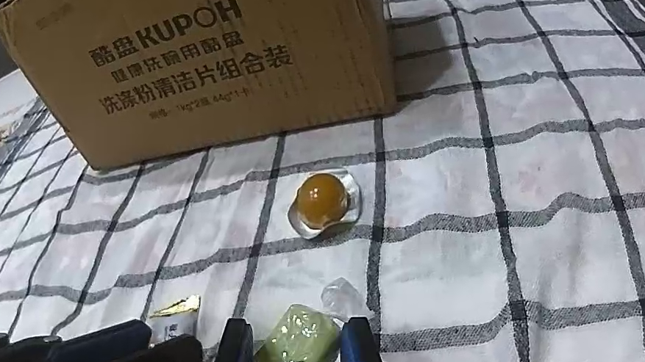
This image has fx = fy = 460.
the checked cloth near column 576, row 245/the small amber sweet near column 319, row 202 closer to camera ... checked cloth
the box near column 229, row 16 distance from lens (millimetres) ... 220
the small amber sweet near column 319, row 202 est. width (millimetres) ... 25
